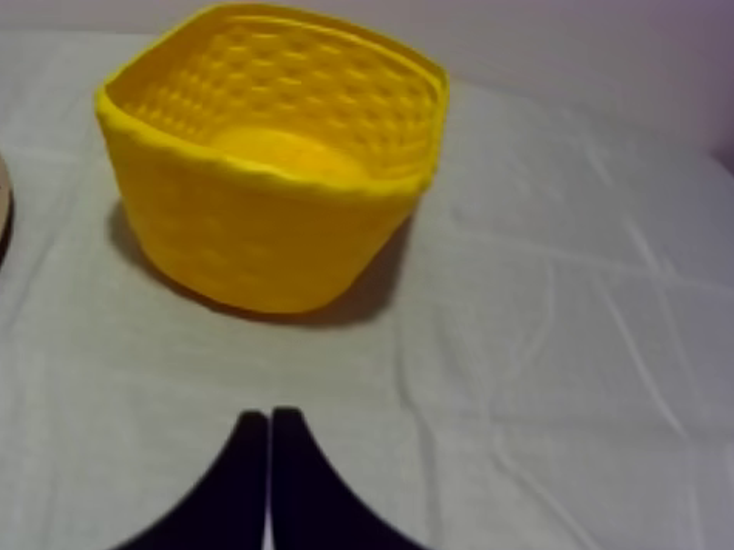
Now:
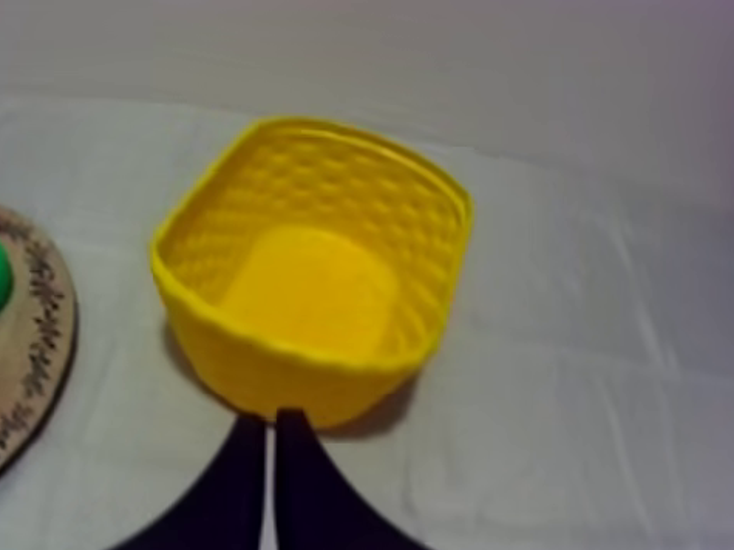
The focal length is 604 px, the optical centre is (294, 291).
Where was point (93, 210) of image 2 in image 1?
[36, 120]
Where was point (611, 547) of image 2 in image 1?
[643, 448]
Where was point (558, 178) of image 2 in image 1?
[526, 106]
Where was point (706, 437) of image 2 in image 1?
[718, 342]
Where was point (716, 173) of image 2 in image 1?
[684, 107]
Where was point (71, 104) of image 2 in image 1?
[18, 38]
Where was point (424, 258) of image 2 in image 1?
[397, 146]
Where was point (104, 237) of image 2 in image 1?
[47, 142]
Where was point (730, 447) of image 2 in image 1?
out of view
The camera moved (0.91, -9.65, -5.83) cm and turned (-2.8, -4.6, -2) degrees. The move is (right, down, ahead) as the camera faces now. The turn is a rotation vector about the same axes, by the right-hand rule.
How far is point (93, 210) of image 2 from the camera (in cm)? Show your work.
Match in image 1: (36, 120)
Lens distortion: too large to triangulate
Depth ≈ 51.2 cm
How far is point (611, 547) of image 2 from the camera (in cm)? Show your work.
Match in image 1: (643, 448)
Lens distortion: too large to triangulate
Depth ≈ 36.6 cm
